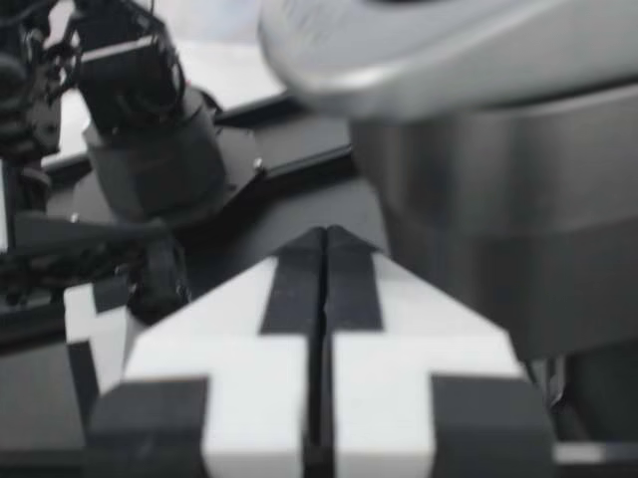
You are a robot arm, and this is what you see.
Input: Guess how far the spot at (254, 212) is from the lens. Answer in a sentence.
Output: Relative to the camera, the spot at (254, 212) sits at a depth of 632 mm.
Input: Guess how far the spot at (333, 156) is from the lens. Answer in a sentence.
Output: Relative to the camera, the spot at (333, 156) sits at a depth of 659 mm.
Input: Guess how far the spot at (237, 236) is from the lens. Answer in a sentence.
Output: Relative to the camera, the spot at (237, 236) sits at a depth of 604 mm.
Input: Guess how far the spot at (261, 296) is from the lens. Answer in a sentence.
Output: Relative to the camera, the spot at (261, 296) sits at a depth of 84 mm.
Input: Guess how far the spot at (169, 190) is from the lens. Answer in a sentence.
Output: Relative to the camera, the spot at (169, 190) sits at a depth of 602 mm.
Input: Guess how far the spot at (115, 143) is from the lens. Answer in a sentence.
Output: Relative to the camera, the spot at (115, 143) sits at a depth of 571 mm.
